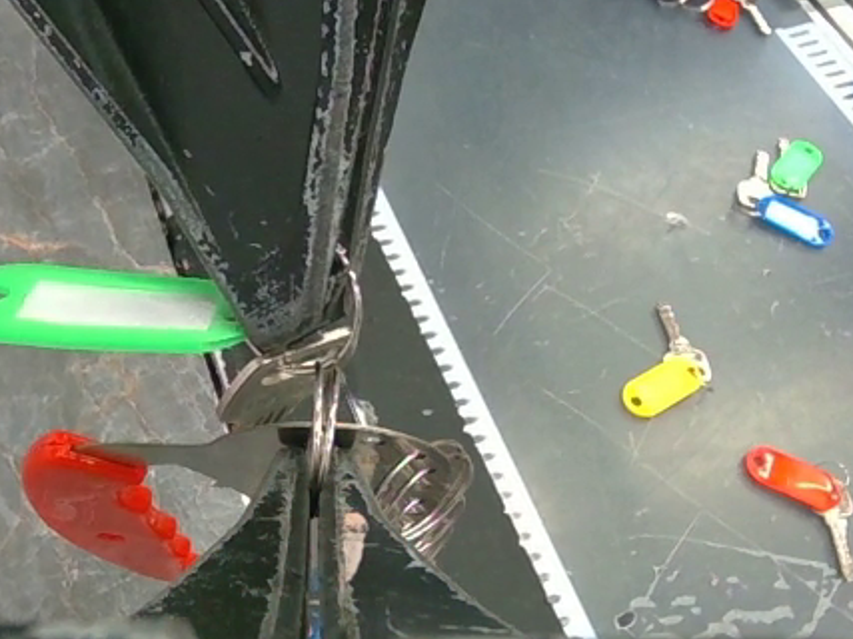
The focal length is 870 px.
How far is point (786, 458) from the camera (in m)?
0.447
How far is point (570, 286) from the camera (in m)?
0.497
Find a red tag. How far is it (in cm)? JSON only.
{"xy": [780, 472], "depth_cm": 44.2}
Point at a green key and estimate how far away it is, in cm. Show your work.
Position in the image: (38, 306)
Edge pixels: (92, 350), (100, 270)
Span in pixels = sqrt((100 - 92)**2 + (350 - 270)**2) = 80 px
Physical span ~ 1.2 cm
Distance = focal length * physical span / span in pixels = 870 * 1.2 / 80 = 13.1 cm
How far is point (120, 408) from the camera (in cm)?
44.0
